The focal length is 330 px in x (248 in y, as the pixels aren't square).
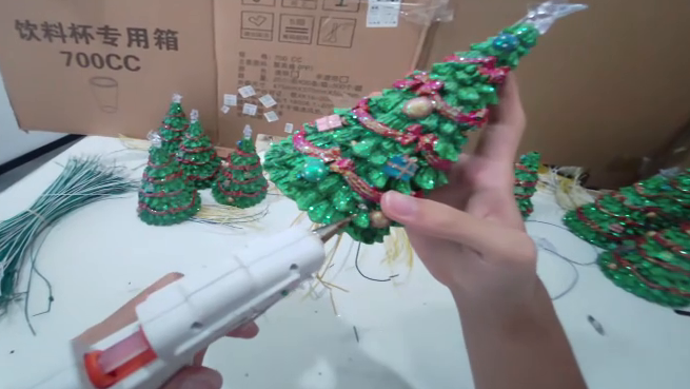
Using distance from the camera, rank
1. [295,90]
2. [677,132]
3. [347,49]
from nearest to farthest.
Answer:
[347,49] → [295,90] → [677,132]

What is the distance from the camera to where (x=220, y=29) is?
499 mm

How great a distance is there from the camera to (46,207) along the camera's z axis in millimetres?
465

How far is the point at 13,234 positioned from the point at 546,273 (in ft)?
2.456

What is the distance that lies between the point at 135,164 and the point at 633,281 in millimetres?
828

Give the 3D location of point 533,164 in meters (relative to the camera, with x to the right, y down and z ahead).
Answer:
(0.303, -0.072, 0.601)

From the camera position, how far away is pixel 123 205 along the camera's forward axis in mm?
532

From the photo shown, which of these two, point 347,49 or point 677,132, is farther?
point 677,132

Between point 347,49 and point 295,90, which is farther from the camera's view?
point 295,90

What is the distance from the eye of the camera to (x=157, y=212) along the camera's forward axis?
1.637 feet

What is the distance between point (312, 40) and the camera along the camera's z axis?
1.678ft

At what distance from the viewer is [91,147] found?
609mm

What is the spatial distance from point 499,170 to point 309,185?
106 millimetres

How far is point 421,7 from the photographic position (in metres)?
0.457

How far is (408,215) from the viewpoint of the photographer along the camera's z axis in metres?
0.176

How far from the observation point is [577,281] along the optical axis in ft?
1.952

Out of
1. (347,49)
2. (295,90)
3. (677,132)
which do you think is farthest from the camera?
(677,132)

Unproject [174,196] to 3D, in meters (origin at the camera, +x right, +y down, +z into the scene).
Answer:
(-0.261, 0.009, 0.495)

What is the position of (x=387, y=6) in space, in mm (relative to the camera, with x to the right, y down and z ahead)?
(77, -392, 462)

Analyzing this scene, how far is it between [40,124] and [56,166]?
23.0 cm

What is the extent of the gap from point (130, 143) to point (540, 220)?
844 mm

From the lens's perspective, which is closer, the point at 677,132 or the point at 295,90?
the point at 295,90

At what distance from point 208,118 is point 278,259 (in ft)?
2.052
